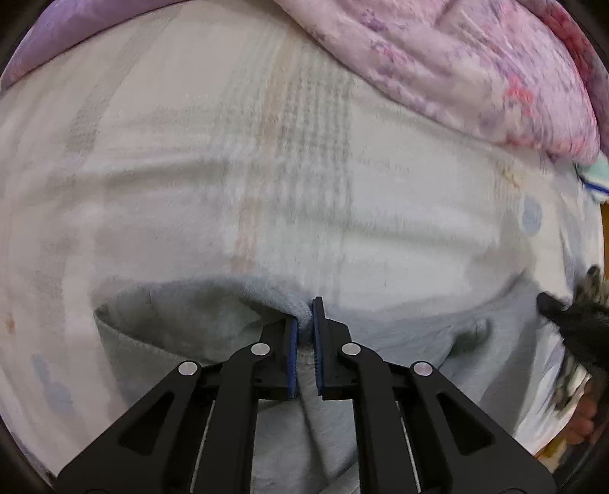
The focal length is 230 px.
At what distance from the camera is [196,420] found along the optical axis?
4.8cm

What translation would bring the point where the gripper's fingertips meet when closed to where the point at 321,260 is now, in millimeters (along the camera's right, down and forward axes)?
(10, -26, 14)

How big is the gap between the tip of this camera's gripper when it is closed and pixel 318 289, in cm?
1.7

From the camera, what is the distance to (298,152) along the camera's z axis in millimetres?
149

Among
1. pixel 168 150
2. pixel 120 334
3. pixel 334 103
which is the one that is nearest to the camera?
pixel 120 334

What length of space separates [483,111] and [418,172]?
10.6cm

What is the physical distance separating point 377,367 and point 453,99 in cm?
22.2

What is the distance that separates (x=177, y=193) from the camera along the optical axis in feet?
0.434

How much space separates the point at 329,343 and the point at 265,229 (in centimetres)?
8.1

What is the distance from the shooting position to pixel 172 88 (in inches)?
5.40

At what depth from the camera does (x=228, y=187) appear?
139mm

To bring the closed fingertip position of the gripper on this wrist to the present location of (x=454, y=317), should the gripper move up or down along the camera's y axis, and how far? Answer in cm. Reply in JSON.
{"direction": "down", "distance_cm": 2.3}

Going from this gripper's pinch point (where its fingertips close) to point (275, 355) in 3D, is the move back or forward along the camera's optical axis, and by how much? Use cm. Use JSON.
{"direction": "back", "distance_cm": 5.6}

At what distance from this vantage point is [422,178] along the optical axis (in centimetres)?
16.4

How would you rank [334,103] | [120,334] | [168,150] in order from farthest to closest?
1. [334,103]
2. [168,150]
3. [120,334]

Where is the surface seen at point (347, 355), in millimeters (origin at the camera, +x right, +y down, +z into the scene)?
(14, 37, 71)

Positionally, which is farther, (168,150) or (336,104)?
(336,104)

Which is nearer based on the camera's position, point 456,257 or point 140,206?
point 140,206

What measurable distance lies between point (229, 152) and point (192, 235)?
59 mm

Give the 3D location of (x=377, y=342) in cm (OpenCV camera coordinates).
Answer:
(4.8, 6.4, 13.9)

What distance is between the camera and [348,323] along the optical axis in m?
0.143

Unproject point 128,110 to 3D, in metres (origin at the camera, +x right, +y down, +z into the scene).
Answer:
(-0.149, -0.114, 0.129)

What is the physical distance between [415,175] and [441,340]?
0.128 meters

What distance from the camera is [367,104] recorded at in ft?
0.540

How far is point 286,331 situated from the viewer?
0.090 meters

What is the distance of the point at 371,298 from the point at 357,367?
0.086 meters

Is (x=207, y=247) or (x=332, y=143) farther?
(x=332, y=143)
